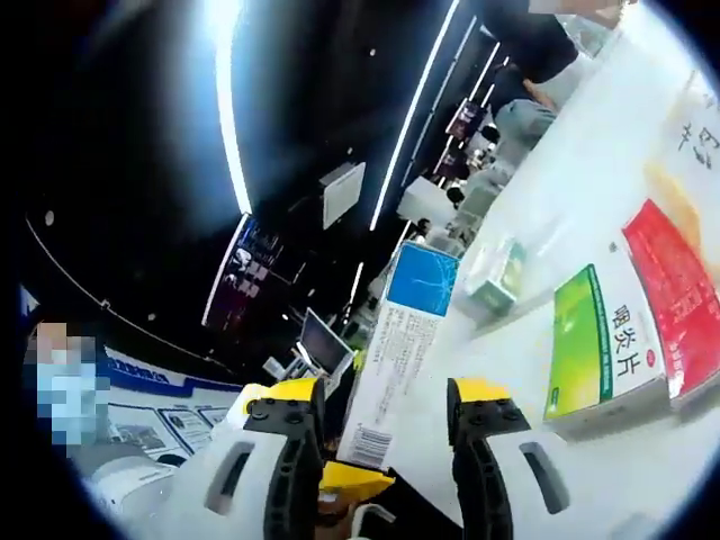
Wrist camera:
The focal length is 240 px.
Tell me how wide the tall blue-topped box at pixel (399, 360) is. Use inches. 1.0 inches.
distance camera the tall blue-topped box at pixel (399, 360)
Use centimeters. 10.7 centimeters.
